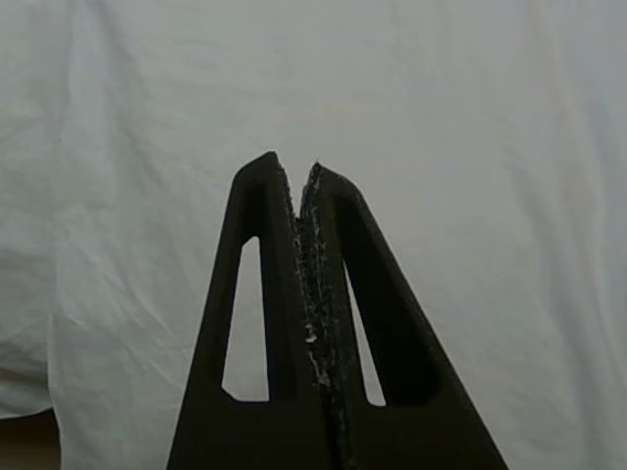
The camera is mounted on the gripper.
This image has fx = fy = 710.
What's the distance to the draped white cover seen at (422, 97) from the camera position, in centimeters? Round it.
35 centimeters from the camera.

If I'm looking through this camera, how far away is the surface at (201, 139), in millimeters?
That's 350 millimeters.

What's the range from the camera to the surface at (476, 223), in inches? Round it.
That's 14 inches.

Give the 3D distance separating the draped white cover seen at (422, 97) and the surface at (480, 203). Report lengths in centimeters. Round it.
Looks like 6 centimeters.

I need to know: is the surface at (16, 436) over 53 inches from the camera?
no

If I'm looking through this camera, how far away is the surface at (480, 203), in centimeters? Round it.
It's roughly 35 centimeters from the lens.

